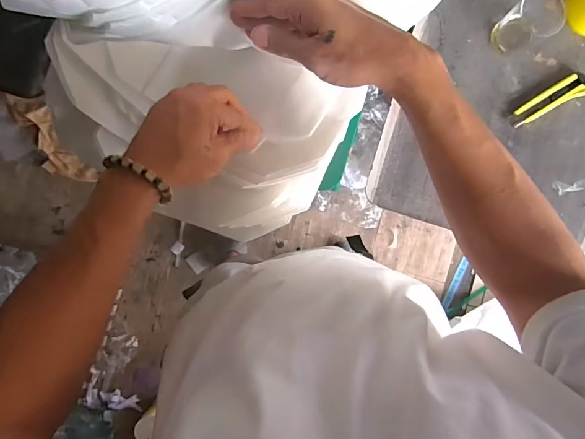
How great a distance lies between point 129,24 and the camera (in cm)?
33.4

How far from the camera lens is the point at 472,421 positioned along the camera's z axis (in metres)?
0.20

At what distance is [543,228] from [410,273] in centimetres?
110.6

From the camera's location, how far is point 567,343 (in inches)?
9.56

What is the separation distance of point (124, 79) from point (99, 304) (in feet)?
0.85

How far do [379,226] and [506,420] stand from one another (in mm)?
1132

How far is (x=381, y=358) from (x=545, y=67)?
1.854 feet

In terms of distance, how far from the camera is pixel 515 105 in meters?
0.57

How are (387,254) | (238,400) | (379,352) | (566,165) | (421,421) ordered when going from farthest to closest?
(387,254)
(566,165)
(379,352)
(238,400)
(421,421)

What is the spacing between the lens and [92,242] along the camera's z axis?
13.22 inches

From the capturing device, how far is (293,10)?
302mm

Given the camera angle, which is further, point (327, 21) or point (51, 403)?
point (51, 403)

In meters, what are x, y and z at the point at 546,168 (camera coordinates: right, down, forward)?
(0.415, -0.083, 0.565)

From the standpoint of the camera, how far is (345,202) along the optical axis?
4.242 feet

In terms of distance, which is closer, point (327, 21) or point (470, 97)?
point (327, 21)

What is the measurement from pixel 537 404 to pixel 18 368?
378mm

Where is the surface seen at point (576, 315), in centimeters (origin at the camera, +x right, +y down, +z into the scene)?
(21.1, 7.1, 25.3)

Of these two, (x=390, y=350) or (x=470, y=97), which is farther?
(x=470, y=97)

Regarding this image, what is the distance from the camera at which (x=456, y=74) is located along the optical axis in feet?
1.89

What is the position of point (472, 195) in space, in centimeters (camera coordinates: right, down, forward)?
(15.4, -2.0, 30.2)

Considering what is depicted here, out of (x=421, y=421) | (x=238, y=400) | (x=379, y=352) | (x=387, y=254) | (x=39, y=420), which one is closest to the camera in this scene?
(x=421, y=421)

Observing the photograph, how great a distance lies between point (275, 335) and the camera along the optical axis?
312 millimetres

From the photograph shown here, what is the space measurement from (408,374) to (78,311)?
27.3 cm
